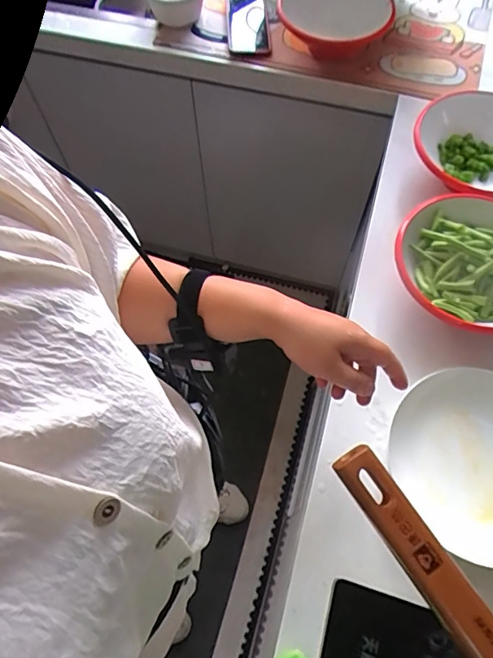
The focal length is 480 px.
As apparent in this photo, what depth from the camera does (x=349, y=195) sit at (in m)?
1.103

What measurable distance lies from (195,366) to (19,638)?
1.049 feet

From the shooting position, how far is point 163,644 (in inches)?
22.30

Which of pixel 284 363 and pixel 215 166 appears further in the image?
pixel 284 363

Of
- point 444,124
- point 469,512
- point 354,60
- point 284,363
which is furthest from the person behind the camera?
point 284,363

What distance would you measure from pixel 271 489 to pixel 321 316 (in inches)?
38.60

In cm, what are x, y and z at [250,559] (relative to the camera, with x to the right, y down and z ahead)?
(1.1, 59.7, 128.4)

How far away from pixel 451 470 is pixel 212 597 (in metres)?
0.876

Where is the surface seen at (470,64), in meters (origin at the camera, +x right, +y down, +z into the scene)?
(0.403, -0.476, 0.847)

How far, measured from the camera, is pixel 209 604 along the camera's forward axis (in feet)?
3.970

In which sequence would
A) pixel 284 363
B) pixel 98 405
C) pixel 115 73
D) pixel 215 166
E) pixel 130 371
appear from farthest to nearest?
1. pixel 284 363
2. pixel 215 166
3. pixel 115 73
4. pixel 130 371
5. pixel 98 405

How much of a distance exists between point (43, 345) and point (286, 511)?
117.8 cm

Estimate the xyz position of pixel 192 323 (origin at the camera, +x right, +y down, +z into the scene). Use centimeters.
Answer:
(-5.3, -0.6, 47.1)

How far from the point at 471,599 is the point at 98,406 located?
0.280m

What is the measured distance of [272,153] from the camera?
1103 millimetres

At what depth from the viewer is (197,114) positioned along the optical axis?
1024 millimetres

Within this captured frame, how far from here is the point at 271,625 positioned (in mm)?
1206

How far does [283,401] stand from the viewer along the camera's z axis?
4.595 feet

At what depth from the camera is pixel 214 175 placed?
1.192 metres

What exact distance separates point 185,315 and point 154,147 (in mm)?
835

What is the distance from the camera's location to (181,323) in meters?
0.474

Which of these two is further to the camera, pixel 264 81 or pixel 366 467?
pixel 264 81

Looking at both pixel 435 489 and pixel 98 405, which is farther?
pixel 435 489
